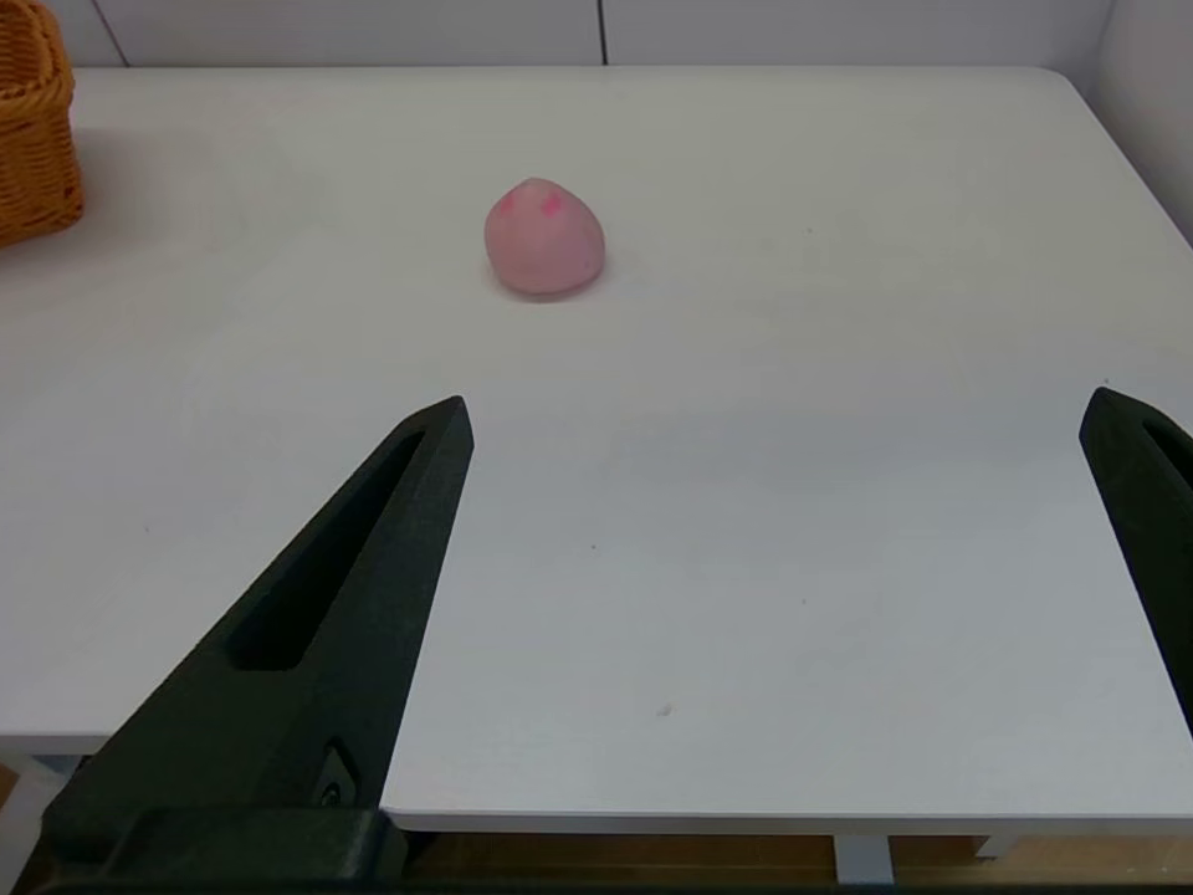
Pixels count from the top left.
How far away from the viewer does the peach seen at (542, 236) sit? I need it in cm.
41.4
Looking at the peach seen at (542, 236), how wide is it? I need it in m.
0.062
